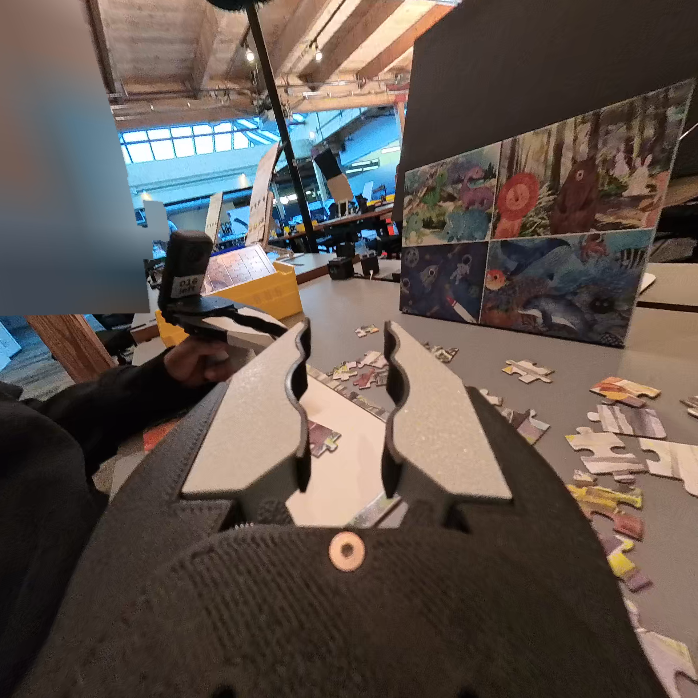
Q1. Which sits further from the lens, the surface at [258, 373] or the surface at [279, 111]?
(a) the surface at [258, 373]
(b) the surface at [279, 111]
A1. b

Q2. How far is the surface at [486, 159] from where the picture was taken?
(a) 12 centimeters
(b) 36 centimeters
(c) 20 centimeters
(d) 7 centimeters
A2. b

Q3. Estimate the camera's range to the surface at [336, 520].
(a) 2 centimeters
(b) 10 centimeters
(c) 20 centimeters
(d) 5 centimeters
A3. c

Q4. Find the depth of the surface at [174, 64].
(a) 311 centimeters
(b) 449 centimeters
A4. b

